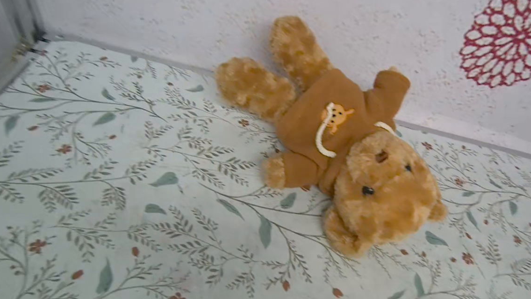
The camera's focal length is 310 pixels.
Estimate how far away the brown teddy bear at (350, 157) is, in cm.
37.7
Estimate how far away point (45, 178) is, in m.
0.342
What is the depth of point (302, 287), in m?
0.332
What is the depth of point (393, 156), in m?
0.333
